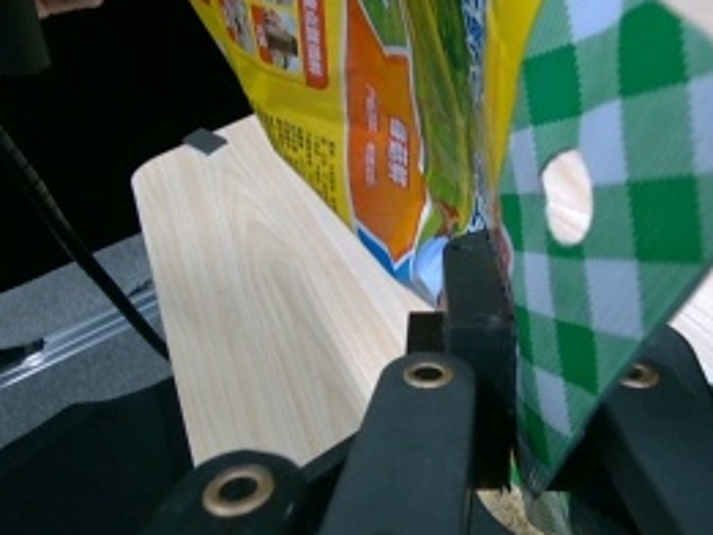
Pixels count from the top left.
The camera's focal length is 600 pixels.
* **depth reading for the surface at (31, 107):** 1.14 m
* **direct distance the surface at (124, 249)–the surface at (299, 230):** 1.28 m
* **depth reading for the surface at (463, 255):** 0.10 m
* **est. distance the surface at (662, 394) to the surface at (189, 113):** 1.26 m
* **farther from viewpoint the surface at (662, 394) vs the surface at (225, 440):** the surface at (225, 440)
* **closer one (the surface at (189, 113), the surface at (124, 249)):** the surface at (189, 113)
